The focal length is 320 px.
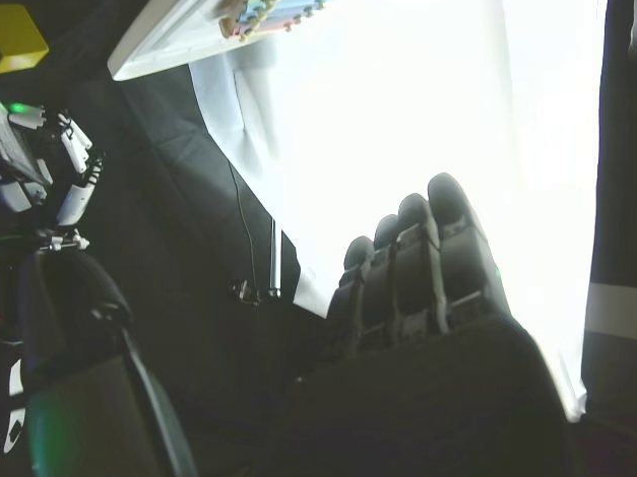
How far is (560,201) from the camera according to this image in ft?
1.21

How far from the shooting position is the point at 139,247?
72.8 cm

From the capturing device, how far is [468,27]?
0.34m

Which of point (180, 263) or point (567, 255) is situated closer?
point (567, 255)

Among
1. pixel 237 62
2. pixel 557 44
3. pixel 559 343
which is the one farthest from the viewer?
pixel 237 62

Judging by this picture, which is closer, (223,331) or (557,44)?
(557,44)

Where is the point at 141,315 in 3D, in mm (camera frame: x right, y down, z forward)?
(-399, 173, 743)

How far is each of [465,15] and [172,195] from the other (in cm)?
65.5

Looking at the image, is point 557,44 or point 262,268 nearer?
point 557,44

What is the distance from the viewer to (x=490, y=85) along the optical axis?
35.6 centimetres

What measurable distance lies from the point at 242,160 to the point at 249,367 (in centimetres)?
52.5

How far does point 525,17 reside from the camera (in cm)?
31.1

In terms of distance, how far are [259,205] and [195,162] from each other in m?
0.17

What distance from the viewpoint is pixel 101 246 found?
697mm

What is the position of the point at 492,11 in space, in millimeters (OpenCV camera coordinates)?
(182, -238, 321)

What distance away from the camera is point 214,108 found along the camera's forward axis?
677 mm

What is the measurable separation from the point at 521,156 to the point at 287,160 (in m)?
0.42

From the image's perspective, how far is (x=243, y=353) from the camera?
83.3 cm

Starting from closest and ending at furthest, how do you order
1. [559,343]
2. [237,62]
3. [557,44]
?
[557,44], [559,343], [237,62]

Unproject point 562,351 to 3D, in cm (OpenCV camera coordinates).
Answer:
(36.0, 16.8, 44.3)

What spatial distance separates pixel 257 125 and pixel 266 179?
0.359ft

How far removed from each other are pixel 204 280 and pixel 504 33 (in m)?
0.72

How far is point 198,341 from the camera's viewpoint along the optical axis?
0.79 meters
